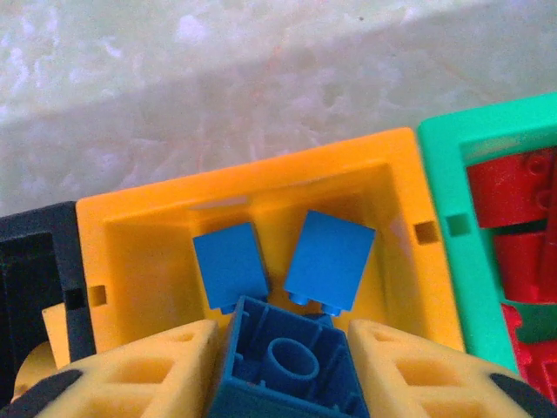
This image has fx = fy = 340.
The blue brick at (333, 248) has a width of 3.1 cm.
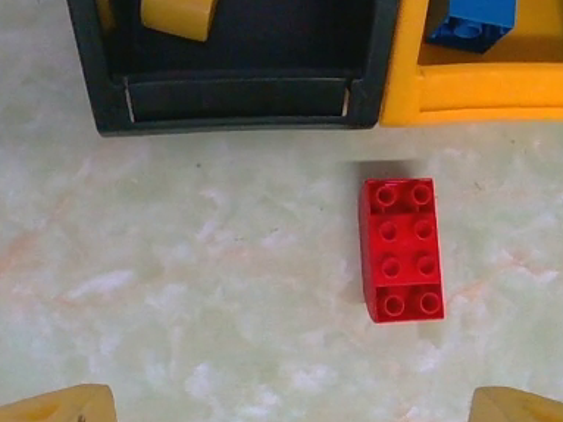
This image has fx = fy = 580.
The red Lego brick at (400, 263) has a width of 3.4 cm.
